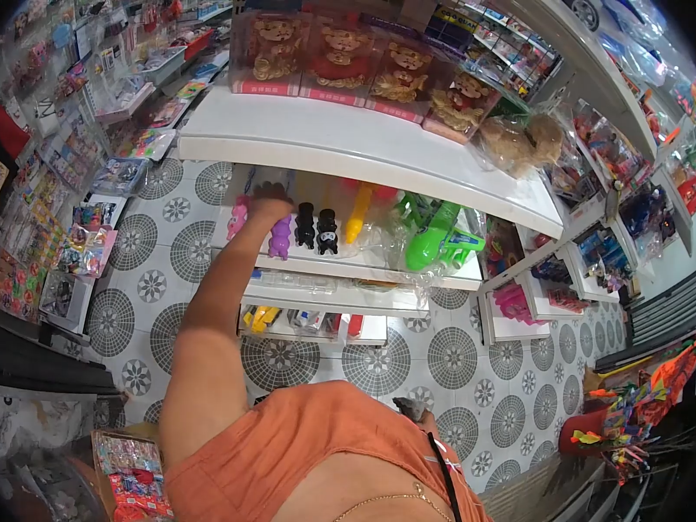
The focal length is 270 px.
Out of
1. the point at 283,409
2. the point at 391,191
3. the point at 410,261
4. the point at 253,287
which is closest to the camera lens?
the point at 283,409

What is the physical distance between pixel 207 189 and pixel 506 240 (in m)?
2.068

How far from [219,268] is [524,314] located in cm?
181.1

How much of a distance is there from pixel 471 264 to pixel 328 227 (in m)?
0.388

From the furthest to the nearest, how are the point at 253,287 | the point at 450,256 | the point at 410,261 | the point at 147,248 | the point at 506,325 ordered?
the point at 506,325
the point at 147,248
the point at 253,287
the point at 450,256
the point at 410,261

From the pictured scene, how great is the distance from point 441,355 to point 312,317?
867mm

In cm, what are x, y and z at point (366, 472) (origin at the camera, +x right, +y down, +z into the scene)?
(1.6, 16.9, 16.4)

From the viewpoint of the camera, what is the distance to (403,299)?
94.9 centimetres

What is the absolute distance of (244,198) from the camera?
54.2 cm

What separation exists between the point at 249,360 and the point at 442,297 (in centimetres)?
116.2

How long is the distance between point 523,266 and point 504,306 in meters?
0.312

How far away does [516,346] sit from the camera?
1.549m

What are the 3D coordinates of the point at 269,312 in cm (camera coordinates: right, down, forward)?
(-31.9, 20.9, 103.9)

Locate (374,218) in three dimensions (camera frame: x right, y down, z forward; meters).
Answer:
(0.063, -0.102, 0.639)

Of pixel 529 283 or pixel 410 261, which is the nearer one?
pixel 410 261

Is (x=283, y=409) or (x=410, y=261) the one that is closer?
(x=283, y=409)

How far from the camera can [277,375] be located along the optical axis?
1143 millimetres

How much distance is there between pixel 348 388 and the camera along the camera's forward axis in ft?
1.064

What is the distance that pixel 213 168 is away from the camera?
5.149 ft

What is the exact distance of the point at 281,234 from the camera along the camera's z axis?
0.543 metres

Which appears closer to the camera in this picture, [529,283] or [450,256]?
[450,256]

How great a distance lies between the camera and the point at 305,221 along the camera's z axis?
57.5 cm

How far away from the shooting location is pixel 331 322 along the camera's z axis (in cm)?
111.0
